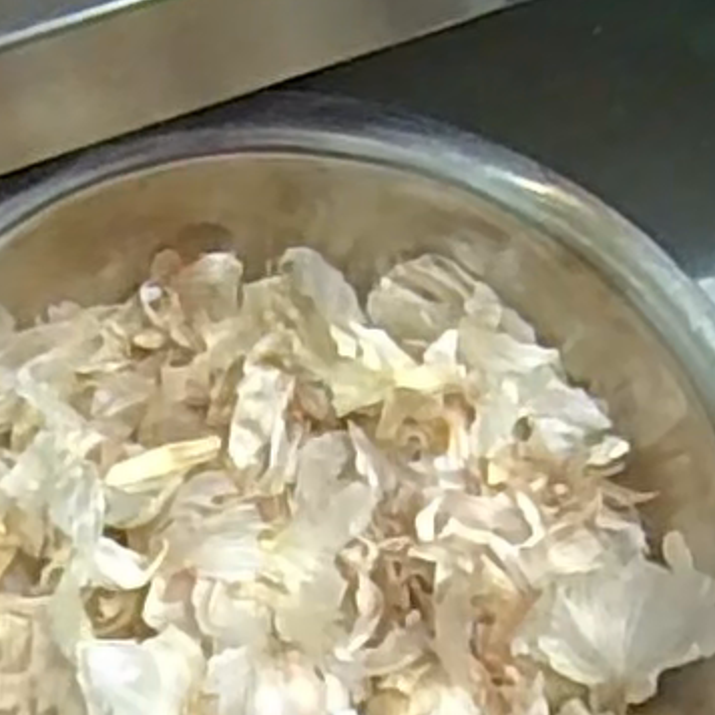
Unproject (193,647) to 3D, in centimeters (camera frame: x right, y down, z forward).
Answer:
(-5.2, 9.3, 40.3)

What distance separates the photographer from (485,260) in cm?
45.1

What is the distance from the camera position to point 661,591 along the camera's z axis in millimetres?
410

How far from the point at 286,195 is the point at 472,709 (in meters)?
0.20

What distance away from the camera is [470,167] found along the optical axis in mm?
428

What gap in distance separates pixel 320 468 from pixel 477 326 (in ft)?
0.24

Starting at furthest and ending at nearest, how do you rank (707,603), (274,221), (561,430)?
1. (274,221)
2. (561,430)
3. (707,603)

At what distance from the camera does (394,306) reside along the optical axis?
459 mm

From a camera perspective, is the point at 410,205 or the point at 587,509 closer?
the point at 587,509

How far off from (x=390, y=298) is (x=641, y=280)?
9.1 cm

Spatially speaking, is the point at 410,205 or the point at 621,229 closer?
the point at 621,229

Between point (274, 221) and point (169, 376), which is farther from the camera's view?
point (274, 221)

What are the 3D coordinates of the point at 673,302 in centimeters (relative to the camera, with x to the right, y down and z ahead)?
(10.0, -1.7, 41.1)

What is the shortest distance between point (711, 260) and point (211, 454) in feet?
1.64

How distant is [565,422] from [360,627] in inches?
3.88

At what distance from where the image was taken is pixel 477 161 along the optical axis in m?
0.43

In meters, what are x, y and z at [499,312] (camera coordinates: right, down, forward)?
(0.049, -0.016, 0.446)

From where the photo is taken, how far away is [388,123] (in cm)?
43.3

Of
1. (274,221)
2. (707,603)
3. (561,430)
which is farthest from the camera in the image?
(274,221)

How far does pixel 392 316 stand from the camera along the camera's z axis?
1.508 ft

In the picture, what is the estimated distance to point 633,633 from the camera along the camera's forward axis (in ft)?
1.36

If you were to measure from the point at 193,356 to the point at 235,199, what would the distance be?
0.248 feet

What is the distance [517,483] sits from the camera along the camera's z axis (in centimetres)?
43.6
